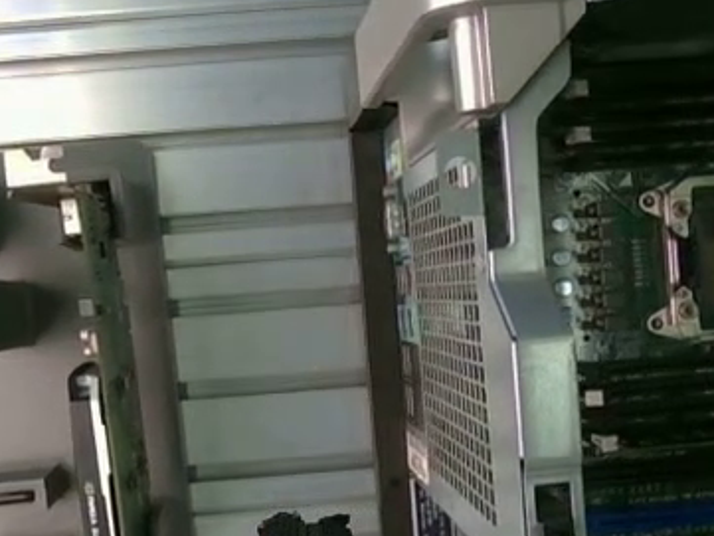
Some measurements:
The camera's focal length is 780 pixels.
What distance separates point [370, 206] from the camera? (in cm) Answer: 35.7 centimetres.
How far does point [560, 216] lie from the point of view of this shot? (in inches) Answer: 14.4 inches.
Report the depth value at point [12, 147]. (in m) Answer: 0.356 metres.
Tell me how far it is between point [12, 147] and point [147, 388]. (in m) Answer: 0.131 metres.
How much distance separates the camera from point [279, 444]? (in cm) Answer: 36.9 centimetres.
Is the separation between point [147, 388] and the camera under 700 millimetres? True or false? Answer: True.
